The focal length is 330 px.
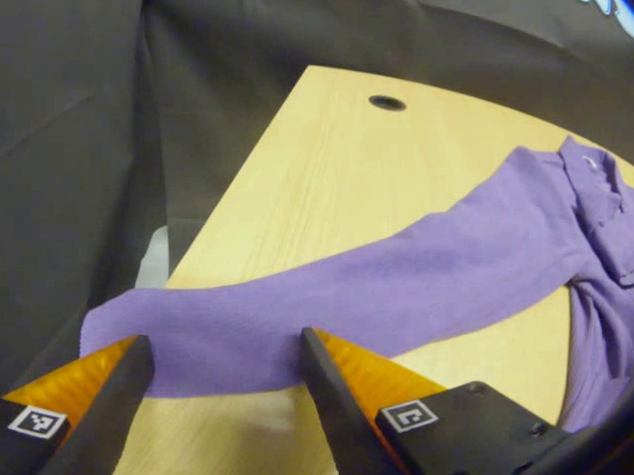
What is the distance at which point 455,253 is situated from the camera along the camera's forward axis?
9.21 inches

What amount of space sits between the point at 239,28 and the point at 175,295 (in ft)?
2.193

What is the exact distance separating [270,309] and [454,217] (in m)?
0.185

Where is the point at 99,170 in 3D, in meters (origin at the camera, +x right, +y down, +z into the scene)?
(-0.469, -0.164, 0.562)

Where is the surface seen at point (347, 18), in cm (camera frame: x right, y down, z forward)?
(9.9, -47.1, 48.7)

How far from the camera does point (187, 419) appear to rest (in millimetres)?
132

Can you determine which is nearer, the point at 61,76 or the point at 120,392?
the point at 120,392

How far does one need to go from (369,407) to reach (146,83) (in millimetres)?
847

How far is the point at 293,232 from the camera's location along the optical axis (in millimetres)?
245

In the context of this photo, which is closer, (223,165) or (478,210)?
(478,210)

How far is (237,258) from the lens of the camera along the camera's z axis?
0.220 meters

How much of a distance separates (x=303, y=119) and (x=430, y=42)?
14.58 inches

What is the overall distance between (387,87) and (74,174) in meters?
0.638

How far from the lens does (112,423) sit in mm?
75

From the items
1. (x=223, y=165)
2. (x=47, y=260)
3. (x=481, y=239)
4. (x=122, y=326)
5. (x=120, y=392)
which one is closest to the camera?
(x=120, y=392)

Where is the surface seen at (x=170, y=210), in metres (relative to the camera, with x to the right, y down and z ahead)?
(-0.474, -0.097, 0.958)

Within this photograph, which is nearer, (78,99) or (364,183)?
(364,183)

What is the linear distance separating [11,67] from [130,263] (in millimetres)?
668

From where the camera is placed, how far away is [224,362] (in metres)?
0.152

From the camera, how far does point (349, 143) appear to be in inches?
13.72

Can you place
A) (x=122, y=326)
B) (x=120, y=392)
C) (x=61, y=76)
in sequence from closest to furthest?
1. (x=120, y=392)
2. (x=122, y=326)
3. (x=61, y=76)

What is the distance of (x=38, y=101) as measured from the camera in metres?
0.339

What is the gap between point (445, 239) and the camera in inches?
9.48
